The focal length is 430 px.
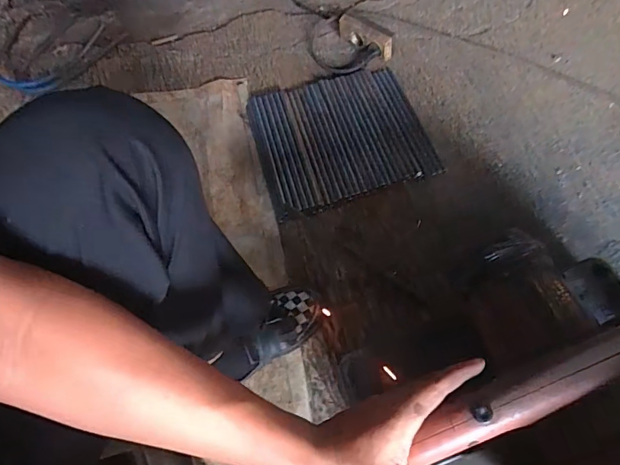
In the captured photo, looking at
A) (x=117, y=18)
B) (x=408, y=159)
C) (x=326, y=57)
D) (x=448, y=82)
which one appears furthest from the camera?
(x=117, y=18)

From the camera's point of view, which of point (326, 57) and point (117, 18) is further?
point (117, 18)

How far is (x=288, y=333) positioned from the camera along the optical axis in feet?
2.069

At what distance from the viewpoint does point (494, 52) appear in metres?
0.942

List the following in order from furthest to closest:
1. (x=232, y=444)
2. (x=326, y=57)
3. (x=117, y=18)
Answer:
1. (x=117, y=18)
2. (x=326, y=57)
3. (x=232, y=444)

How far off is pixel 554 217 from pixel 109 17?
46.71 inches

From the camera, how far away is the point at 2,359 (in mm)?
244

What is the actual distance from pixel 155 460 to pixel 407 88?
81.8cm

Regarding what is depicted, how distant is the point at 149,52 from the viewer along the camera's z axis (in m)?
1.049

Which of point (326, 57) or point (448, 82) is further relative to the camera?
point (326, 57)

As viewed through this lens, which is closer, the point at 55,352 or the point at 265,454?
the point at 55,352

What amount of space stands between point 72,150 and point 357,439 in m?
0.280

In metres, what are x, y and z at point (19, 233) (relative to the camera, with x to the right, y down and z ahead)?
(-0.185, 0.000, 0.278)

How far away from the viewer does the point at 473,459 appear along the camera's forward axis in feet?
1.647

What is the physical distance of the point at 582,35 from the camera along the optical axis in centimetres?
93.7

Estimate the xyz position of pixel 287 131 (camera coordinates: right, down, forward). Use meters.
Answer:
(-0.044, -0.207, 0.866)

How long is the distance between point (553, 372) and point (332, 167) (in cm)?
56.5

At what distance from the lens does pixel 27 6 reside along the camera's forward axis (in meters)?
1.190

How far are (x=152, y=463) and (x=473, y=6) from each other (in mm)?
1136

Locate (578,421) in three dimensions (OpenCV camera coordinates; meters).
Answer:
(0.301, 0.211, 0.470)

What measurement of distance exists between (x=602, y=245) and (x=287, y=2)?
91.2cm

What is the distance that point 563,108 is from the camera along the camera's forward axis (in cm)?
85.8

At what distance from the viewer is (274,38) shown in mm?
1035
